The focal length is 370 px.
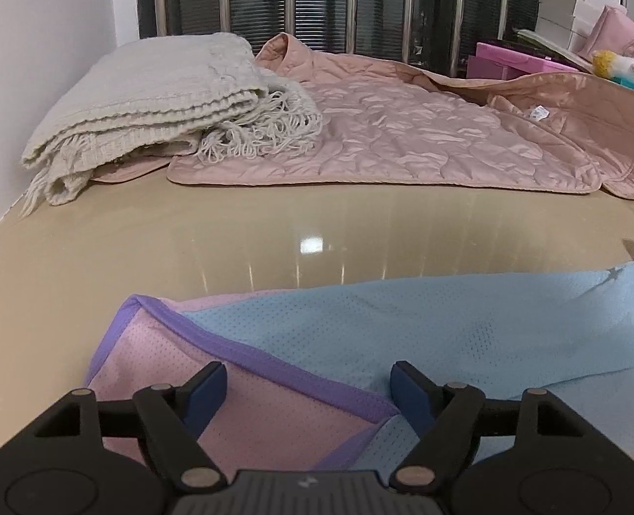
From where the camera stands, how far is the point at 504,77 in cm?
64.7

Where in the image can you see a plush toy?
[620, 67]

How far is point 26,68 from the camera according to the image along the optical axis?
317mm

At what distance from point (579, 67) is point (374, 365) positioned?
0.768m

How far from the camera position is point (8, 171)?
0.305m

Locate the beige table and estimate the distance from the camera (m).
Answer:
[212,251], 0.242 m

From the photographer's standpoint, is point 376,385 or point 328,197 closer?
point 376,385

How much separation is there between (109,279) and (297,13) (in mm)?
700

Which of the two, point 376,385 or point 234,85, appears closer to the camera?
point 376,385

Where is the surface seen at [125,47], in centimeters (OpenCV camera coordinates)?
(-28.3, -32.1, 43.3)

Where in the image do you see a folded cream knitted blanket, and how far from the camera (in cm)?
(153, 109), 32.0 cm

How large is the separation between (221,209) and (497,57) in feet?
2.391

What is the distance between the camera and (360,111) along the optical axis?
508 mm

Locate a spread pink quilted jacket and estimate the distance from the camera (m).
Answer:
(409, 143), 0.392 m

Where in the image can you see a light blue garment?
(458, 330)

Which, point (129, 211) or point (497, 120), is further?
point (497, 120)

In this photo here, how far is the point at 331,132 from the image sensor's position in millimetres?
414

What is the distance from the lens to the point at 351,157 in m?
0.346

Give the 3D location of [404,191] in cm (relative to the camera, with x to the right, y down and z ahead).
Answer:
(7.6, -5.8, 31.4)

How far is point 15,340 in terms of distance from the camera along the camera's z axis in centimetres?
17.0

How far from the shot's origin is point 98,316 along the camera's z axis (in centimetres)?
19.1

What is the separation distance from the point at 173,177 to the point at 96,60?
1.556 ft
